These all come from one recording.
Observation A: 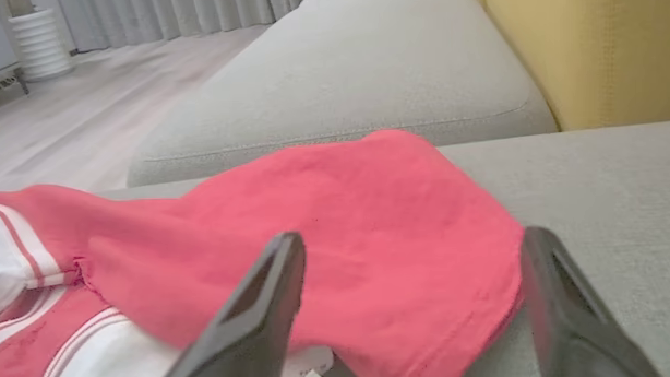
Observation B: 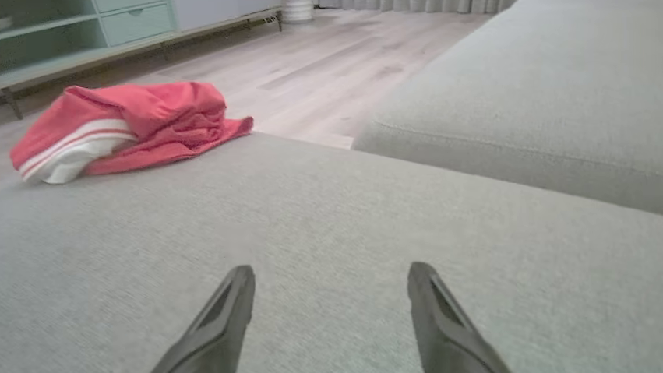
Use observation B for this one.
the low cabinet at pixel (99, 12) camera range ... 6.4 ft
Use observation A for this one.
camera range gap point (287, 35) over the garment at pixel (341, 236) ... 2.6 ft
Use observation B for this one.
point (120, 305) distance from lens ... 0.7 ft
